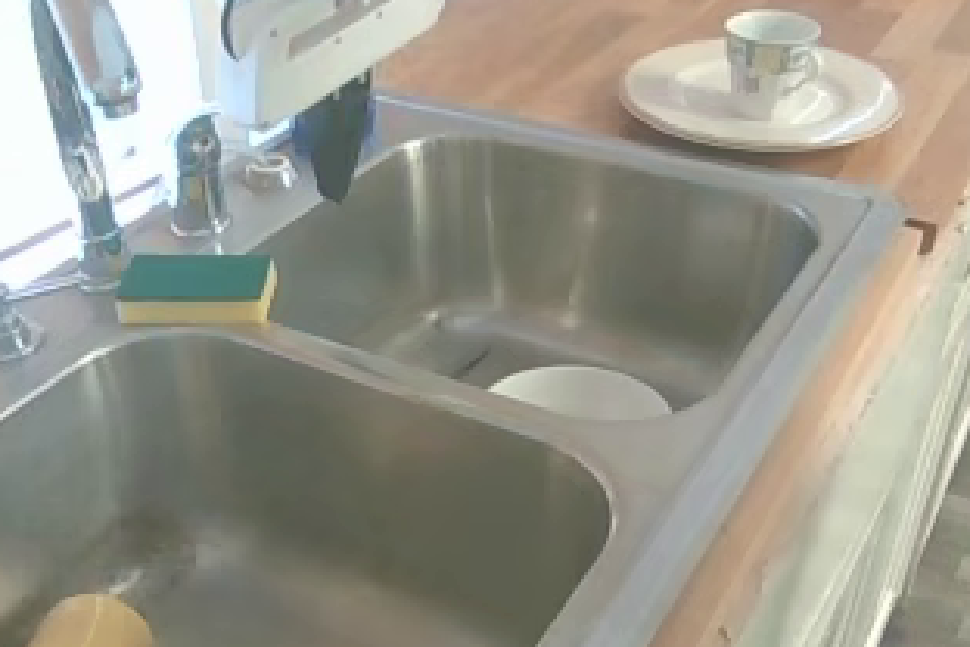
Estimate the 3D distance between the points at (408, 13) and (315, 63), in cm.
9.9
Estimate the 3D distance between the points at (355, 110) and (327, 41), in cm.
7.8
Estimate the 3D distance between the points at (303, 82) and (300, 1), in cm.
5.2
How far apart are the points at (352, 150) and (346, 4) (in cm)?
11.4
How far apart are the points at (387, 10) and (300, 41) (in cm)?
8.6
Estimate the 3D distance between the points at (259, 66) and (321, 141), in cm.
12.5
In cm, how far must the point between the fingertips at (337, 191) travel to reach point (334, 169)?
3.0
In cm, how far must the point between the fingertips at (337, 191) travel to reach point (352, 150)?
3.7
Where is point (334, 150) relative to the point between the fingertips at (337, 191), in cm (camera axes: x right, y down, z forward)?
0.1, -2.2, -4.2
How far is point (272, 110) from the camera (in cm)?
73.0
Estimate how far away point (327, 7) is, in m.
0.736
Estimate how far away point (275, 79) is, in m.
0.720
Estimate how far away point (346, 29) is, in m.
0.761
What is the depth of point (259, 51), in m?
0.699
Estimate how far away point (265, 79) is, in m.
0.712
